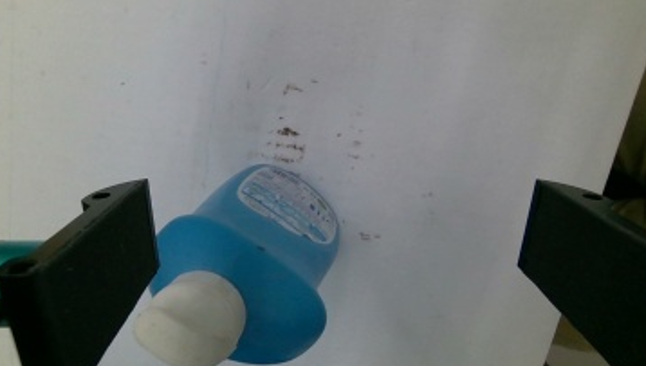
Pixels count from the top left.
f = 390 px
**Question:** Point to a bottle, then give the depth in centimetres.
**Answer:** (255, 267), 15.2 cm

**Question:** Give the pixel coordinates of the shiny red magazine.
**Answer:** not in view

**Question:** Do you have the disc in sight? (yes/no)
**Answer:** no

